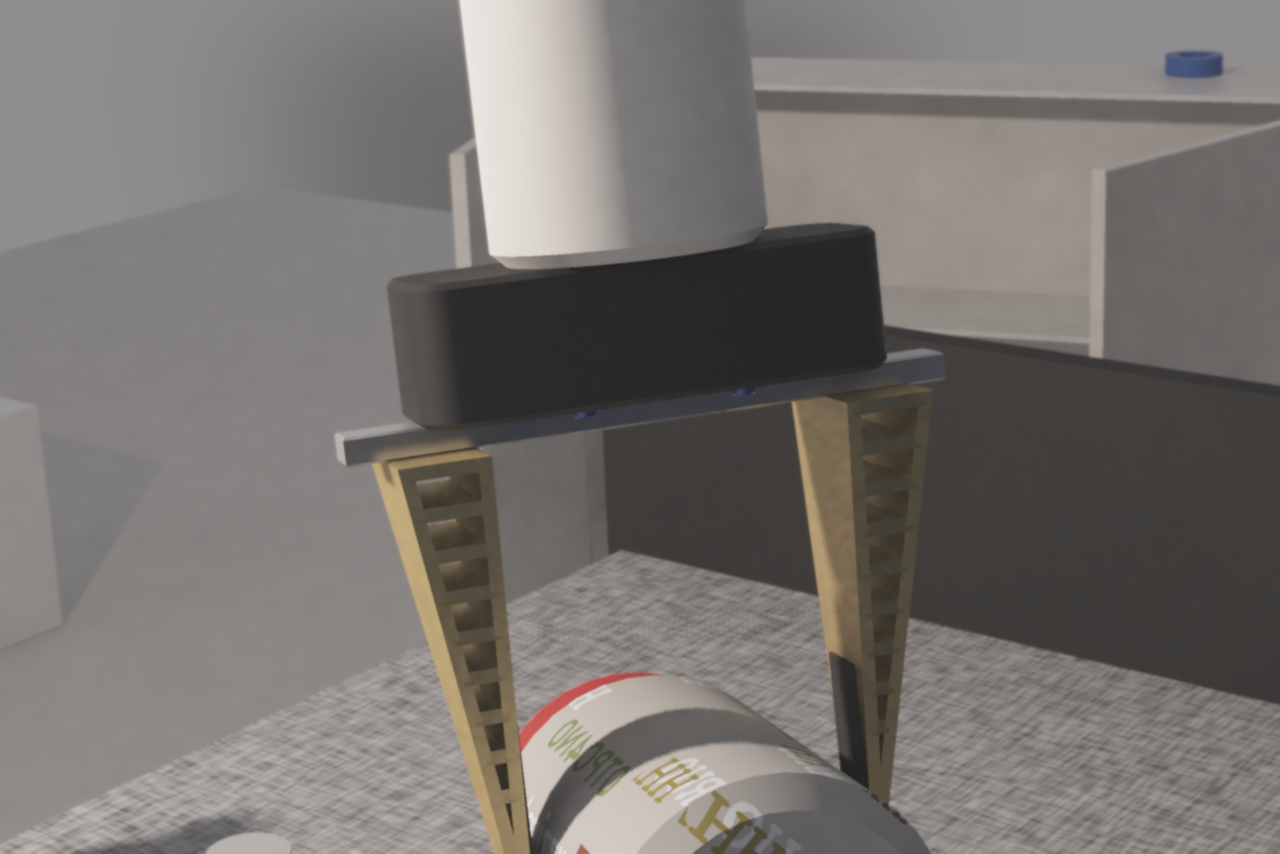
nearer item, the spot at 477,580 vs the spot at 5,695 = the spot at 477,580
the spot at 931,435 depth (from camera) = 149.6 cm
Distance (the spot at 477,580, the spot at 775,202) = 225.6 cm
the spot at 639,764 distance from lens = 50.8 cm
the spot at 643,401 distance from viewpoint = 50.2 cm
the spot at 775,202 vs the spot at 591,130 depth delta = 225.3 cm
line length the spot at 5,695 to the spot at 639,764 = 327.2 cm
